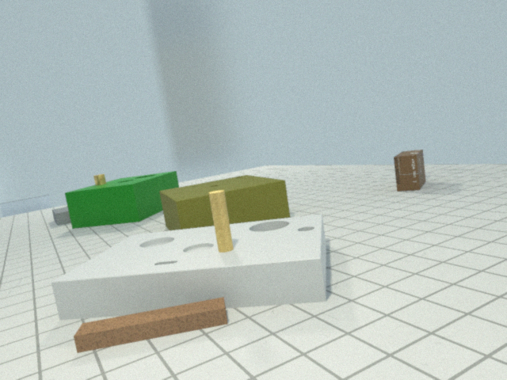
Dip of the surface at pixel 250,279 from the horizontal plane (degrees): 90
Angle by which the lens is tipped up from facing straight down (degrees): 82
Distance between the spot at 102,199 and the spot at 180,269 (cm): 45.7
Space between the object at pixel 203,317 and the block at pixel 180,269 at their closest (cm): 0.6
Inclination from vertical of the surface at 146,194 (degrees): 0
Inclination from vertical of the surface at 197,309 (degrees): 89
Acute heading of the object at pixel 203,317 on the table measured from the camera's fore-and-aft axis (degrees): 85
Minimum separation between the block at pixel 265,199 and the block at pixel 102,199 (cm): 9.5
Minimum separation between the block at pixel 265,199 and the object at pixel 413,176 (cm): 19.2
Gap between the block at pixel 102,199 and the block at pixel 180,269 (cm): 25.7
